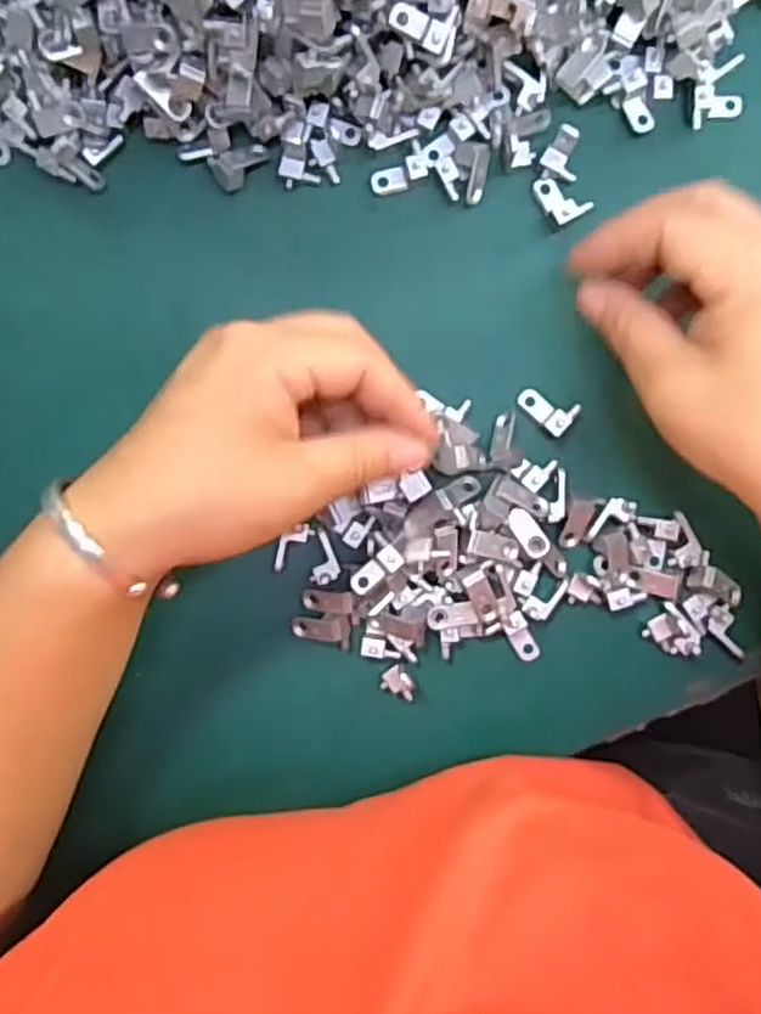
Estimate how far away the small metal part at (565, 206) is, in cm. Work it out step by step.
Opposite edges: (534, 182), (588, 214)
Real size ≈ 2.6 cm
Size in the image = √((588 - 534)² + (214 - 182)²) = 63 px
Focal length ≈ 790 px
Distance from the camera = focal length × real size / size in the image = 790 × 2.6 / 63 = 32.6 cm
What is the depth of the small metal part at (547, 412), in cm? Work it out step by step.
Opposite edges: (516, 401), (576, 420)
Real size ≈ 2.7 cm
Size in the image = √((576 - 516)² + (420 - 401)²) = 63 px
Distance from the camera = focal length × real size / size in the image = 790 × 2.7 / 63 = 33.9 cm
